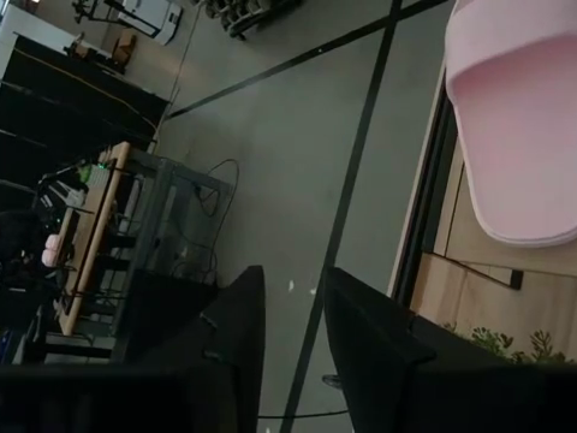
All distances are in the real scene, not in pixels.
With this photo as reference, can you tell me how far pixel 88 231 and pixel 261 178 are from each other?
1.13 meters

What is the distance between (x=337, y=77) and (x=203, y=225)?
4.796ft

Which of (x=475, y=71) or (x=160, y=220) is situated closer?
(x=475, y=71)

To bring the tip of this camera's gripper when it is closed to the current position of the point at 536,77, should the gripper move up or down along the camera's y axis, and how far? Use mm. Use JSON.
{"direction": "up", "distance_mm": 127}

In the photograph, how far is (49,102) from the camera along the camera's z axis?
3.57 metres

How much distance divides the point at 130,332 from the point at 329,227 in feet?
4.19

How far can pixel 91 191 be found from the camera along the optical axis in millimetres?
2458

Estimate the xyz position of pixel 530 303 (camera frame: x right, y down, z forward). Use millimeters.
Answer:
(260, 94, 436)

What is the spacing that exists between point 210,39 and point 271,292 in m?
3.03

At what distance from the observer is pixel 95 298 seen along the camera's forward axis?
2294 mm

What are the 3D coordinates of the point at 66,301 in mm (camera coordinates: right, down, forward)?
(-1344, 513, 2244)

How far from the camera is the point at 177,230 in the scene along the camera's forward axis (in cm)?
293.3

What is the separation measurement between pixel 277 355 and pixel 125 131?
300.7cm

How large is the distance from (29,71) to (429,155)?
4.16 metres

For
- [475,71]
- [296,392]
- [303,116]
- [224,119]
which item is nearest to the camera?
[475,71]

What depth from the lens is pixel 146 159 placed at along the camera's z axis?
2493mm

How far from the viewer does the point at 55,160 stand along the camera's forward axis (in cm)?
352.6

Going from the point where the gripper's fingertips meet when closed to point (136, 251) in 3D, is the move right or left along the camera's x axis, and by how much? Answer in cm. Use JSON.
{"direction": "left", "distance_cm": 99.8}

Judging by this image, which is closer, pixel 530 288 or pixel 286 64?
pixel 530 288

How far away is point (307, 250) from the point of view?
205.6 centimetres

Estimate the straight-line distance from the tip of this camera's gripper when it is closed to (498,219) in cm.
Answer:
26.0

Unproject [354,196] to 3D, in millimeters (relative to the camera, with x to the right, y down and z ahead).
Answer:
(312, -96, 1914)

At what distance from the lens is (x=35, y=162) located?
3.43 meters

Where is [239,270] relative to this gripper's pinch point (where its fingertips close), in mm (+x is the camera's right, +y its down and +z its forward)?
(-315, 320, 2355)

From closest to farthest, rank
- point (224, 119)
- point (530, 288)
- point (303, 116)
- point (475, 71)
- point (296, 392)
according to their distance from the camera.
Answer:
point (475, 71) < point (530, 288) < point (296, 392) < point (303, 116) < point (224, 119)

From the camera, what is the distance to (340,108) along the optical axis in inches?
85.46

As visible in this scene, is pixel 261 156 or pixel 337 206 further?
pixel 261 156
